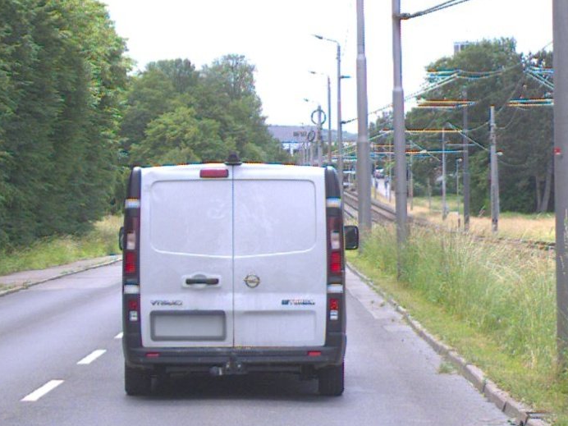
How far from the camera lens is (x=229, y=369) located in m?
22.1

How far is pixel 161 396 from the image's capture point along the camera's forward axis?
22739mm

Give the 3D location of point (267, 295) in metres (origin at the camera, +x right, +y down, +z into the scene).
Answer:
(-0.13, 0.65, 22.19)

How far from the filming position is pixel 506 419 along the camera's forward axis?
20.5m

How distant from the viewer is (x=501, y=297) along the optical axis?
3432 centimetres

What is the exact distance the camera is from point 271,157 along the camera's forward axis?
22644 millimetres

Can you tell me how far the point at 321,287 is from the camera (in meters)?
22.2

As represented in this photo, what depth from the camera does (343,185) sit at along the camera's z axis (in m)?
22.3

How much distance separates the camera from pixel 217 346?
871 inches

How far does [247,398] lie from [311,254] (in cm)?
125

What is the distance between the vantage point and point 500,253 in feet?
117

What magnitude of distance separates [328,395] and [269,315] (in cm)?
108

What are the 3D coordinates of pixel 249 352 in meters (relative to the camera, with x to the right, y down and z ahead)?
(-0.27, 1.09, 22.07)

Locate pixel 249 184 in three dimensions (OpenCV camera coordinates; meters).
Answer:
(-0.27, -0.23, 22.29)
